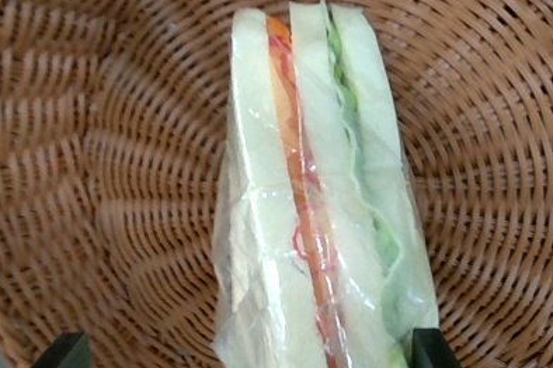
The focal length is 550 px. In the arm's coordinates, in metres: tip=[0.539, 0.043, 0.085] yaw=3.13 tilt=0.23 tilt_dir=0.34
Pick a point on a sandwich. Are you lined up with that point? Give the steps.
Sandwich: at (317, 215)
Going straight down, the gripper lands at: (245, 313)
Gap right in the image ~ 0.023 m
Gap up in the image ~ 0.033 m
Image right, in the arm's axes = (cos(yaw), sin(yaw)) = (cos(3.13), sin(3.13)) = (-1.000, 0.012)
Image up, in the arm's axes = (-sin(yaw), cos(yaw)) = (-0.012, -1.000)
Move = gap right * image right + gap up * image up = 0.023 * (-1.000, 0.012) + 0.033 * (-0.012, -1.000) = (-0.023, -0.033) m
Target = tip + move = (0.539, 0.043) + (-0.023, -0.033) = (0.516, 0.010) m
Distance to move = sqrt((-0.023)**2 + (-0.033)**2) = 0.040 m
Lined up (within 0.02 m)? 0.040 >= 0.02, so no
